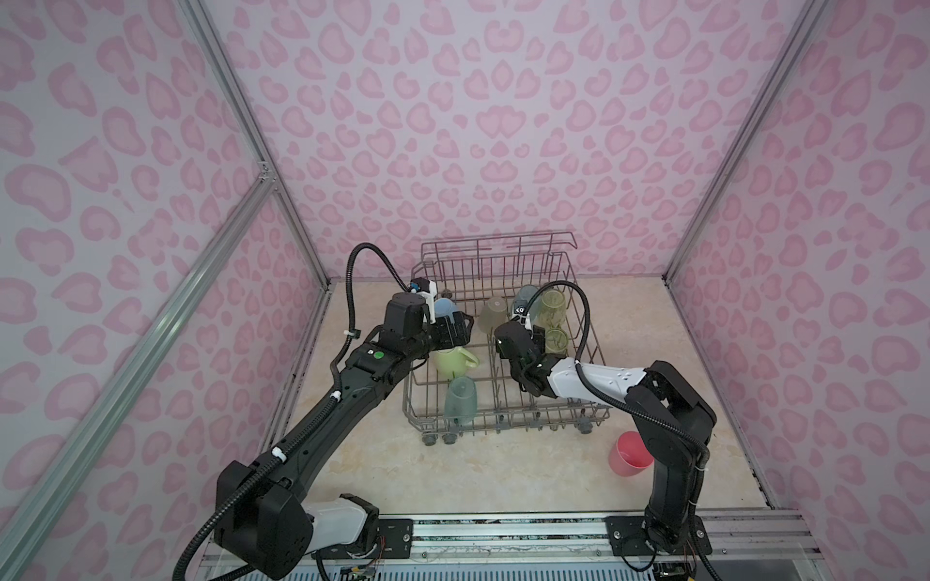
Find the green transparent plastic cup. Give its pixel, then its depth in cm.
(552, 311), 100.5 cm
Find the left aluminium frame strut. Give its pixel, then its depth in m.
(127, 386), 0.542 m
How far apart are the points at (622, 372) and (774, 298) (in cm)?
55.7
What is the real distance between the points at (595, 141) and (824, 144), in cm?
45.1
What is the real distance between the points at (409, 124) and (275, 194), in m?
0.415
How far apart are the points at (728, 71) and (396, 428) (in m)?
1.120
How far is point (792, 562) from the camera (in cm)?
72.5
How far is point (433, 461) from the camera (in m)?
0.854
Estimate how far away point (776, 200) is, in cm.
83.0
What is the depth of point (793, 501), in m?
0.796
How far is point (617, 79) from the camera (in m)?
0.820
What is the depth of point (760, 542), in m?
0.745
